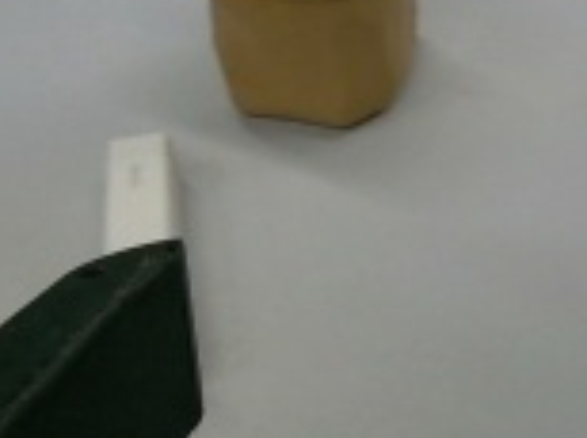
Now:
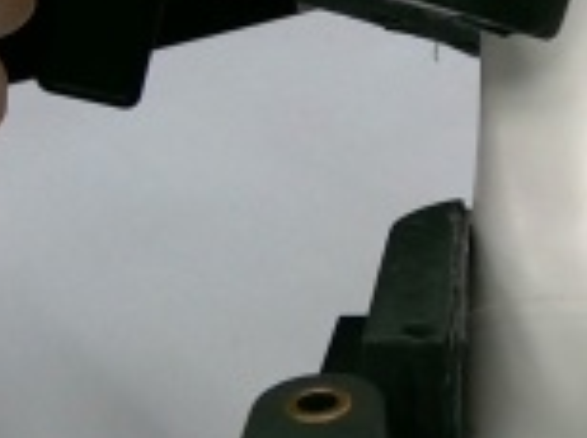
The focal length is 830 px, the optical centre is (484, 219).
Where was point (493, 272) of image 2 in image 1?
out of view
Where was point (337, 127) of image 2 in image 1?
out of view
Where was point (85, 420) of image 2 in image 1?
out of view
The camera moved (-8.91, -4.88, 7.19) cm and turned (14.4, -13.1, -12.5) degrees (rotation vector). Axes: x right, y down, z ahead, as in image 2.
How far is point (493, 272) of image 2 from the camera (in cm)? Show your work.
In image 1: out of view, so can't triangulate
Estimated depth ≈ 8.2 cm
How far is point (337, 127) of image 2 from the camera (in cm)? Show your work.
In image 1: out of view, so can't triangulate
Estimated depth ≈ 42.5 cm
